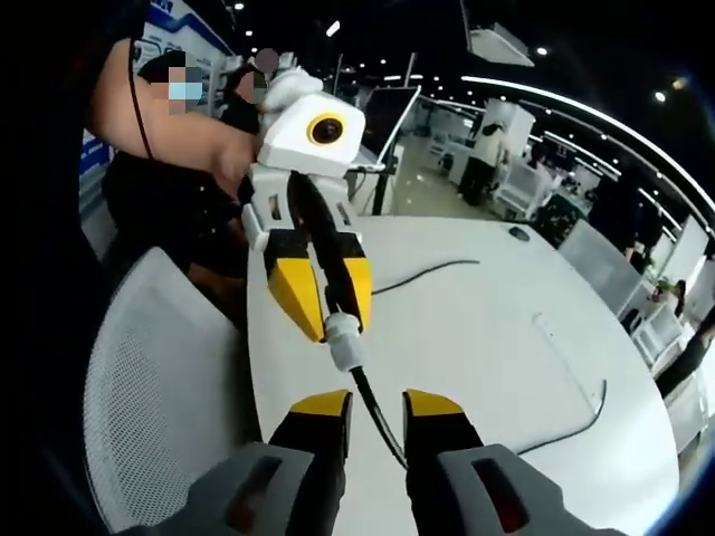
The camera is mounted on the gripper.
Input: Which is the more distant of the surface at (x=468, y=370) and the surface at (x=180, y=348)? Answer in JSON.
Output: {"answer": "surface at (x=468, y=370)"}
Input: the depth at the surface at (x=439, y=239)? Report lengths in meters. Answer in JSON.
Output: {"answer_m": 0.637}
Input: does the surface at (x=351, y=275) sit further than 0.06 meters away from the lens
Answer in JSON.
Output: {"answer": true}
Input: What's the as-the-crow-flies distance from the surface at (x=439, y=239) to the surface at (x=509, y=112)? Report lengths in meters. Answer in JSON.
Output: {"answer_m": 5.751}
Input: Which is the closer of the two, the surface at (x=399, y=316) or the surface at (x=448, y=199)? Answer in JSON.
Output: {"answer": "surface at (x=399, y=316)"}
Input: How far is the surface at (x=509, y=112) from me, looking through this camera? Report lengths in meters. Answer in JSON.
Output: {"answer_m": 3.736}
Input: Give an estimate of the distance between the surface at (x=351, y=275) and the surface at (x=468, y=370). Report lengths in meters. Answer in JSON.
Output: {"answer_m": 0.295}
